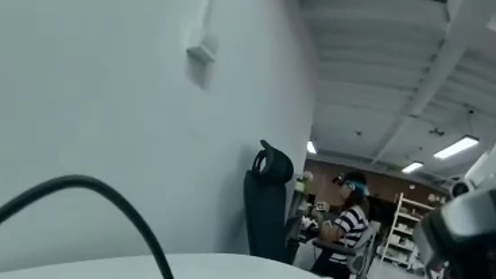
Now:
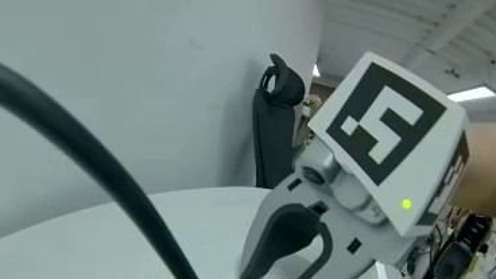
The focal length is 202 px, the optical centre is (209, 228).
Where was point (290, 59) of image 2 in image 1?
[278, 142]
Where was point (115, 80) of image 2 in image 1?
[130, 161]
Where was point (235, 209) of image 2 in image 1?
[220, 272]
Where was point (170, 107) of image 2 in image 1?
[172, 184]
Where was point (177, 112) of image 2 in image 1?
[178, 189]
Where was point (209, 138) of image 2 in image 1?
[206, 211]
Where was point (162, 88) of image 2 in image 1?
[167, 169]
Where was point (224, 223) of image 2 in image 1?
out of view
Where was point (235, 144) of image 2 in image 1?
[230, 218]
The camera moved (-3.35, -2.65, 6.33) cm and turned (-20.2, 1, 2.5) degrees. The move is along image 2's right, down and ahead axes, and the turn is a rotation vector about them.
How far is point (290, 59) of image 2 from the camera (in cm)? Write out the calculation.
In image 1: (278, 142)
Lens distortion: too large to triangulate
Depth ≈ 94.9 cm
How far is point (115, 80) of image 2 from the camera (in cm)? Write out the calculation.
In image 1: (130, 161)
Lens distortion: too large to triangulate
Depth ≈ 29.6 cm
